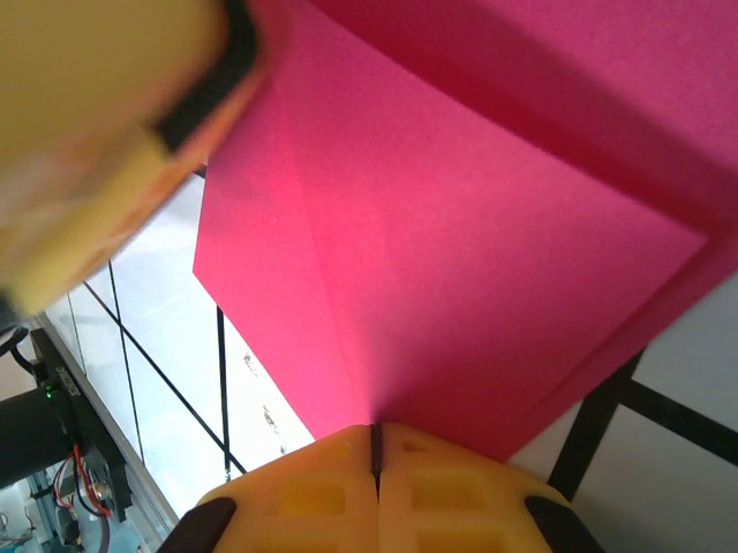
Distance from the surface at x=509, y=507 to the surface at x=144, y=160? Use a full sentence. From the surface at x=144, y=160 to the surface at x=509, y=507 it is 7.0 cm.
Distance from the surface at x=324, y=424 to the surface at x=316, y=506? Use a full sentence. From the surface at x=316, y=506 to the surface at x=324, y=424 it is 3.8 cm.
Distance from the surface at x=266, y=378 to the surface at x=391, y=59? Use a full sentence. From the surface at x=391, y=59 to the surface at x=266, y=378 it is 8.9 cm.
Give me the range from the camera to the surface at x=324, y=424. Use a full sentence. The camera sees the surface at x=324, y=424 at a depth of 11.0 cm.
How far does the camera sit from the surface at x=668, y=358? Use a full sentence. In camera coordinates, the surface at x=668, y=358 has a depth of 5.2 cm.
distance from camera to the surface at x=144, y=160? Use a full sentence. From the lens, the surface at x=144, y=160 is about 6.5 cm away.
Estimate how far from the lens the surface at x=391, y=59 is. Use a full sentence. Relative to the camera, the surface at x=391, y=59 sits at a depth of 6.7 cm.
